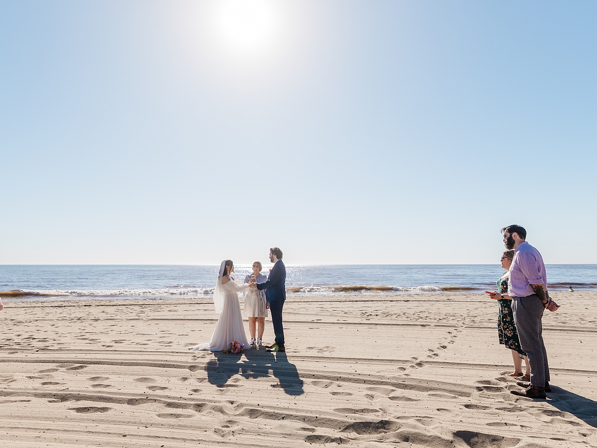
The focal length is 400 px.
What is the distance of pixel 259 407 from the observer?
441cm

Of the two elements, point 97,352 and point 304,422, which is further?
point 97,352

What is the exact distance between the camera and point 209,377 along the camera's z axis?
18.3 feet

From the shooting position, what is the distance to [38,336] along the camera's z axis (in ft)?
28.3

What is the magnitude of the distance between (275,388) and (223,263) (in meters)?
2.92

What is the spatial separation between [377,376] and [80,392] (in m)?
4.01

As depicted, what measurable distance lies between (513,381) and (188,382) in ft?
14.5

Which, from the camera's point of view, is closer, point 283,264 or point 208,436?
point 208,436

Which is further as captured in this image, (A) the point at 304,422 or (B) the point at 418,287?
(B) the point at 418,287

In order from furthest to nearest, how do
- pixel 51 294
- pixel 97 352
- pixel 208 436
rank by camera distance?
pixel 51 294
pixel 97 352
pixel 208 436

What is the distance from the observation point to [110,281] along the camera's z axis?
145 ft

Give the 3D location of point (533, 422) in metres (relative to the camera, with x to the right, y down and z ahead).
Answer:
(2.34, 2.02, 4.21)

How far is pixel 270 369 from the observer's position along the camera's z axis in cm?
613

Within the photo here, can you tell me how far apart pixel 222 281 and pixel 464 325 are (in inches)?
269

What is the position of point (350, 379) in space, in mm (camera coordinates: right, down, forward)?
(698, 2206, 5622)

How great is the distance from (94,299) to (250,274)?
16141mm

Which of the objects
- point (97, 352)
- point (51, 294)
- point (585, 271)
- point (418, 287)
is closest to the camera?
point (97, 352)

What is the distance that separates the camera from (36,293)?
80.1ft

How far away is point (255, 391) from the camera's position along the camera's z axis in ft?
16.3

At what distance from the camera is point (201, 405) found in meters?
4.42

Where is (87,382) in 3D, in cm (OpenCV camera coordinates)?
(-291, 220, 514)

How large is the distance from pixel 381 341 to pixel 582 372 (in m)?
3.37

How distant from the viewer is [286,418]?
414 cm
